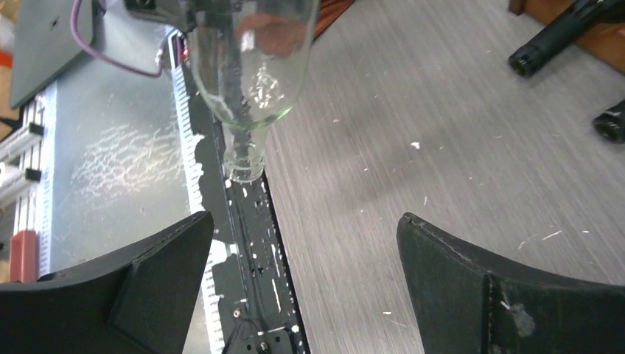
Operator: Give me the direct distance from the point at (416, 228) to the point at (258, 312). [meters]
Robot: 0.316 m
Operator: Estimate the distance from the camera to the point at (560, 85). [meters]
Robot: 0.315 m
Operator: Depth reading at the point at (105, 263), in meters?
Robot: 0.087 m
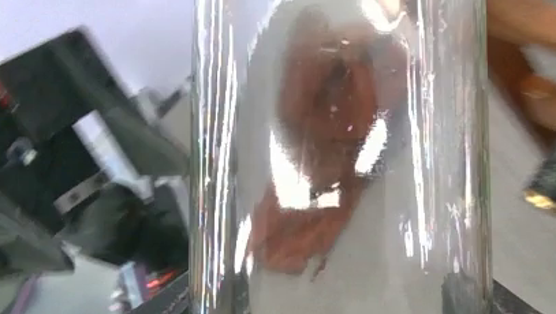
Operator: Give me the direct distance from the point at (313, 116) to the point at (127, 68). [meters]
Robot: 0.872 m
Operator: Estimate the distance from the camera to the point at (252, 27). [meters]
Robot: 0.103 m
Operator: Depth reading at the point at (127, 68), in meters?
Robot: 0.931 m
